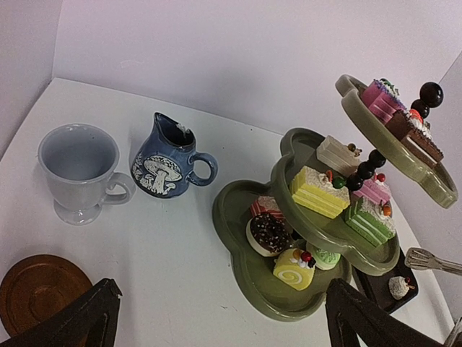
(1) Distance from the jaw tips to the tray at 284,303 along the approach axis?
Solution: 0.130 m
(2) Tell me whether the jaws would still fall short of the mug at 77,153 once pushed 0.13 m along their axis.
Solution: yes
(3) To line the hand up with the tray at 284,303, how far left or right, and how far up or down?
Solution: right: 0.084 m; down: 0.209 m
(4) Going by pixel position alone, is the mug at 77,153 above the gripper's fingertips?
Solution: yes
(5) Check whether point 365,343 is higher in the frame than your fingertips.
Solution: no
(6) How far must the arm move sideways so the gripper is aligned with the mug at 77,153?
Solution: left: 0.170 m
